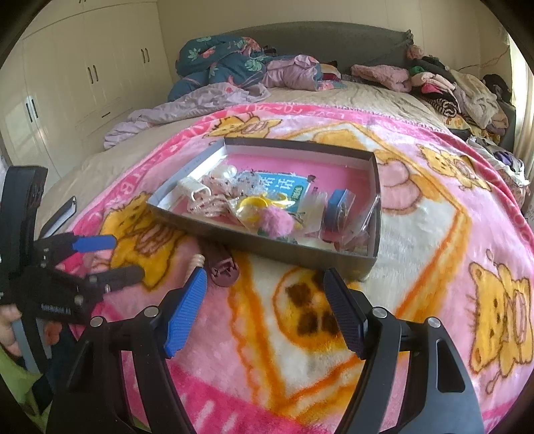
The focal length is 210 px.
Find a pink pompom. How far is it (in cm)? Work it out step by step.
Position in the image: (277, 223)
Edges: (260, 218), (293, 226)
Span in the image = √((293 - 260)² + (226 - 218)²) = 34 px
True span ≈ 3.6 cm
Depth = focal length × true span / span in the image = 210 × 3.6 / 34 = 22.2 cm
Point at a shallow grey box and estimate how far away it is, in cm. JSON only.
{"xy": [353, 265], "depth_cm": 17.6}
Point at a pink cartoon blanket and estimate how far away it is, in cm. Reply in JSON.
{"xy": [264, 362], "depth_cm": 15.0}
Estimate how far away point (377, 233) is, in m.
0.186
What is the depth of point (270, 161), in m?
0.375
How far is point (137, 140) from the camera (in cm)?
74.1
